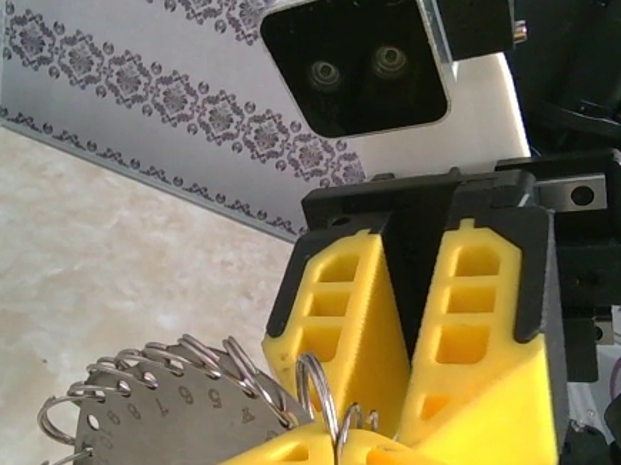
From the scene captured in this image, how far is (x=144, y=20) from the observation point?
2.159 feet

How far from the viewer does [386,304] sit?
14.7cm

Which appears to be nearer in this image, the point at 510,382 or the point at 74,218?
the point at 510,382

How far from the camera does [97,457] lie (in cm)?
13.7

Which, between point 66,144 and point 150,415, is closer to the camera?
point 150,415

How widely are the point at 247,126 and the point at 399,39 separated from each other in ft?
1.902

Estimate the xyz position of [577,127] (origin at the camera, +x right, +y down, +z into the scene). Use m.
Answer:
(0.096, -0.038, 0.198)

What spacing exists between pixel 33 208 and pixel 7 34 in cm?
26.8

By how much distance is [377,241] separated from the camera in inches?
5.85

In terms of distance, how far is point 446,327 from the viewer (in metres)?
0.117

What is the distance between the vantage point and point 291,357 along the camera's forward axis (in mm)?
128

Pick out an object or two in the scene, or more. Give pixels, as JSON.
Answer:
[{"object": "small split ring", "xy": [323, 397]}, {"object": "keyring", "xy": [164, 441]}]

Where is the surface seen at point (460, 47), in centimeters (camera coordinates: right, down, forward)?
(3.7, -4.5, 13.8)

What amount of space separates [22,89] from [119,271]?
1.130 ft

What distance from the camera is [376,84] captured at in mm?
147

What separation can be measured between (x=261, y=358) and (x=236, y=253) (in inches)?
5.77

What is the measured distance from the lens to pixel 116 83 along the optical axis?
0.701 metres

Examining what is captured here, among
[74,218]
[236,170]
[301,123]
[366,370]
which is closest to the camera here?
[366,370]
